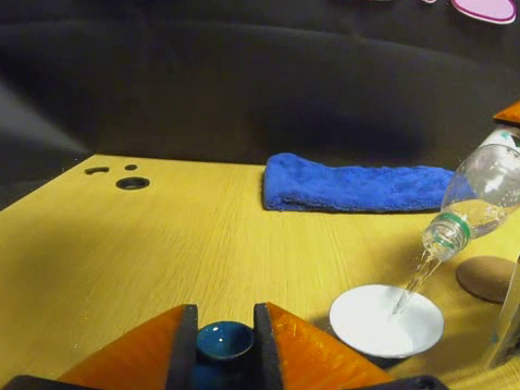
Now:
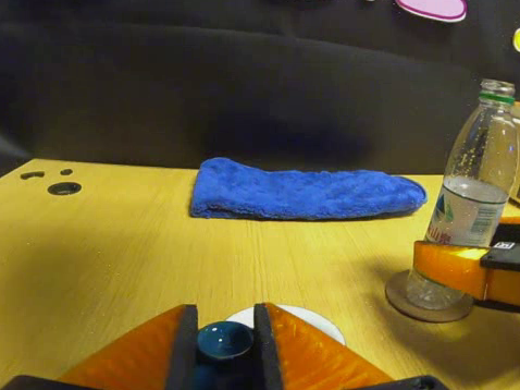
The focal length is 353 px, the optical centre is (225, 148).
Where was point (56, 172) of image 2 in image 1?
[120, 167]
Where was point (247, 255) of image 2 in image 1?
[324, 246]
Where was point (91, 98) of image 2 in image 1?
[159, 94]
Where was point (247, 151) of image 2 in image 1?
[312, 148]
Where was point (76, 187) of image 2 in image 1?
[144, 182]
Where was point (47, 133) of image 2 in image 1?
[109, 129]
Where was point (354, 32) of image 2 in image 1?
[413, 32]
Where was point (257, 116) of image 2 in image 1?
[323, 113]
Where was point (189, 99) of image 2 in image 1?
[258, 96]
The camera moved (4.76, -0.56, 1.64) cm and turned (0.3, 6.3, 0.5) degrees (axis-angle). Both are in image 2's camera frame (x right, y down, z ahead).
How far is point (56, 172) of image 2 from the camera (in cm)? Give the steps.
Match in image 1: (120, 167)
Lens distortion: too large to triangulate
Depth ≈ 61.0 cm
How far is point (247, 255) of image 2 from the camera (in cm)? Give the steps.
Match in image 1: (324, 246)
Lens distortion: too large to triangulate
Depth ≈ 37.8 cm
